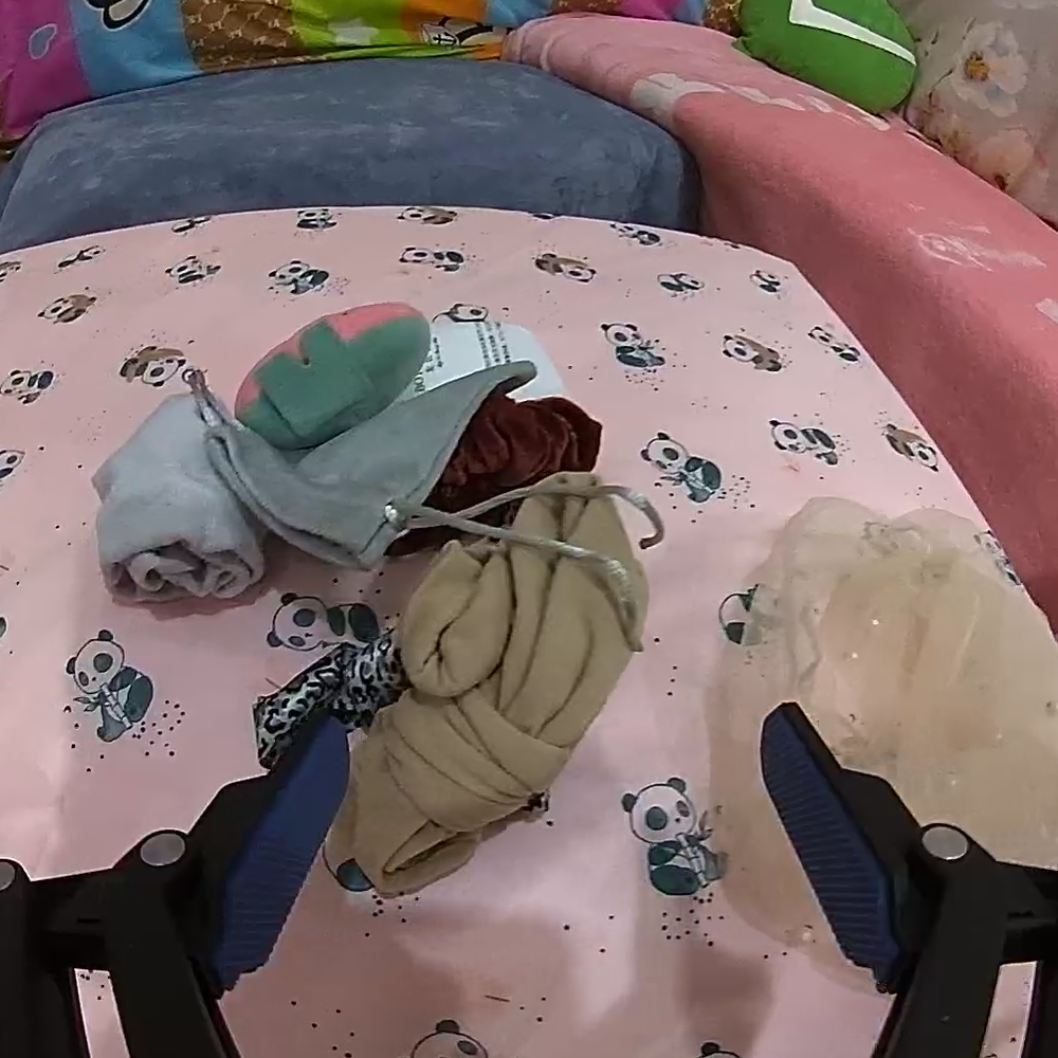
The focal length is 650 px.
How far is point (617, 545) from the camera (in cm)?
15.4
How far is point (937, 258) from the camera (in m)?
0.43
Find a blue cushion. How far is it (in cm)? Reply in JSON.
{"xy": [469, 133], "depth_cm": 53.6}
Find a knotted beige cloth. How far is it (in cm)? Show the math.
Pixel: (515, 650)
Edges: (408, 678), (558, 774)
Size in the image = sqrt((558 - 408)**2 + (774 - 678)**2) = 178 px
Real size ~ 4.0 cm
Distance = focal length * real size / size in the image = 650 * 4.0 / 178 = 14.6 cm
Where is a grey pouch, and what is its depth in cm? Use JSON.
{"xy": [339, 502], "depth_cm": 16.6}
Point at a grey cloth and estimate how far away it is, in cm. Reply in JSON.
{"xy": [175, 534], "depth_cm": 16.3}
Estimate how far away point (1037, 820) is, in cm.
15.0
